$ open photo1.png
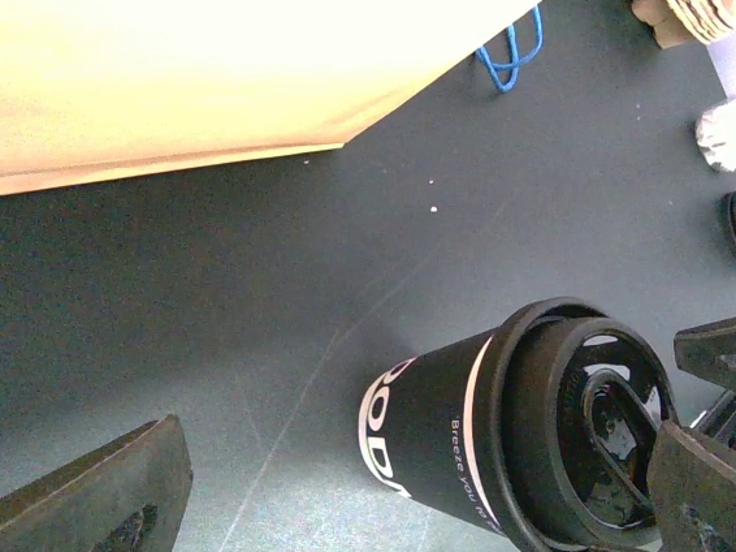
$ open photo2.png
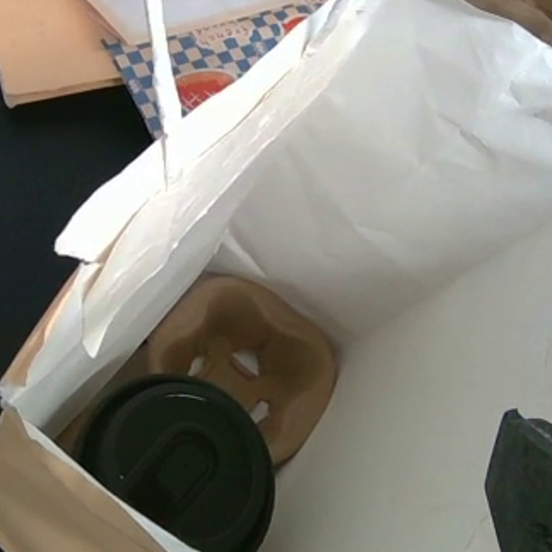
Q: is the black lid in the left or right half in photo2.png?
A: Left.
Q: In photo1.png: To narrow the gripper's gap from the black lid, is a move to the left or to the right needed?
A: Right.
